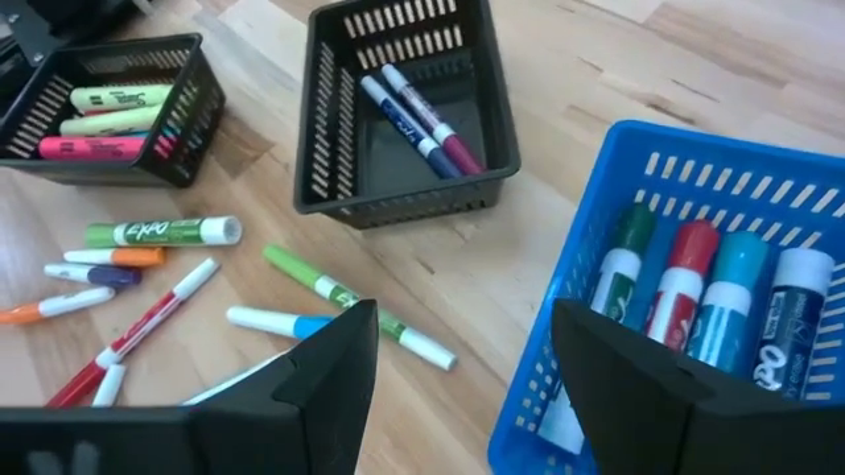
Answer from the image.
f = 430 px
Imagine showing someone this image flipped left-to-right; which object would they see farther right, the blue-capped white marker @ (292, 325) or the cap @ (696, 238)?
the blue-capped white marker
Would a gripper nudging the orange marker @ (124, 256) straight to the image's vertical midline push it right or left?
right
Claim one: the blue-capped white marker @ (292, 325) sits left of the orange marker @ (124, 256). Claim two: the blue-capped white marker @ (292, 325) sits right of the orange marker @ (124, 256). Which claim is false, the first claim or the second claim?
the first claim
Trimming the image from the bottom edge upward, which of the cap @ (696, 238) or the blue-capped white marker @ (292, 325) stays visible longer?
the cap
